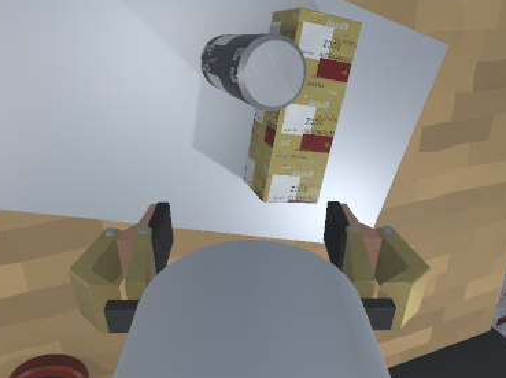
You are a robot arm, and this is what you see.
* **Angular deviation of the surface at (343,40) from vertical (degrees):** 90 deg
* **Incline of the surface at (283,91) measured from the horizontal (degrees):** 0 deg
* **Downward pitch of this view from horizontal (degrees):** 61 deg
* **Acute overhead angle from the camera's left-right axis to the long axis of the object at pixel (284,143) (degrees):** 80 deg
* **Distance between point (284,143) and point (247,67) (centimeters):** 12 cm
